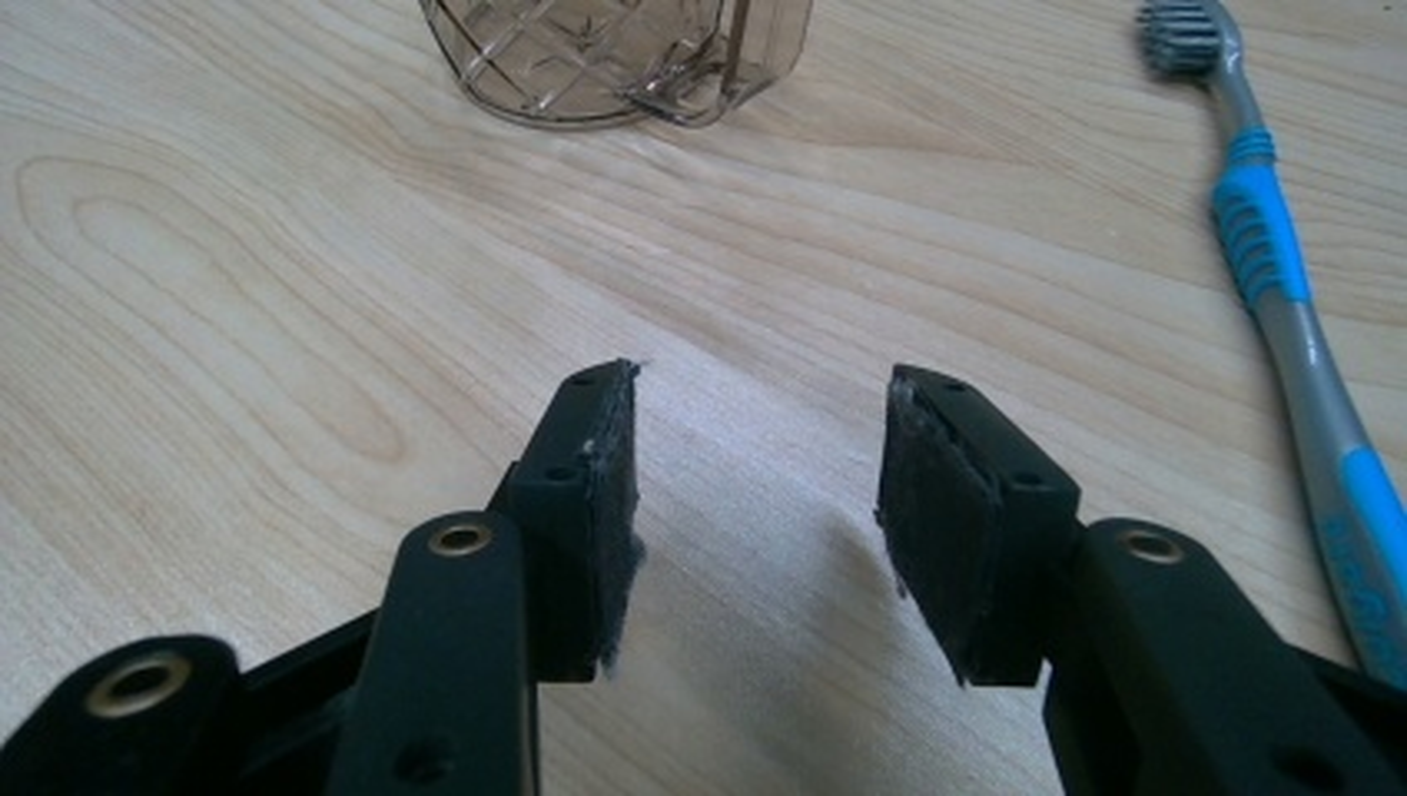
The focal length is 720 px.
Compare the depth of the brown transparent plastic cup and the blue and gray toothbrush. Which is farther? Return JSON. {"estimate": "brown transparent plastic cup"}
